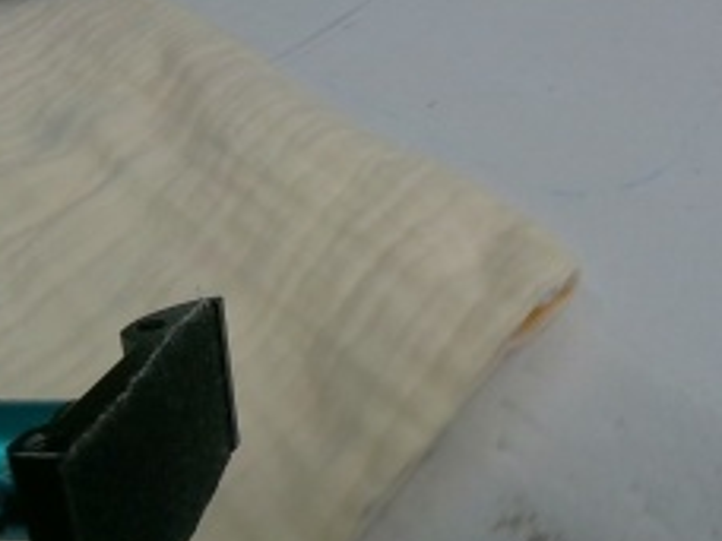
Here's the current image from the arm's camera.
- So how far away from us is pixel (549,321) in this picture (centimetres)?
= 17.0
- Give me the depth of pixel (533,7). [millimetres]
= 261
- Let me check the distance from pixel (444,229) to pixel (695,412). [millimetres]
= 80
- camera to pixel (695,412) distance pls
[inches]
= 5.9
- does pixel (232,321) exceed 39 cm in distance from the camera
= No
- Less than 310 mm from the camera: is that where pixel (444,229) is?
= Yes
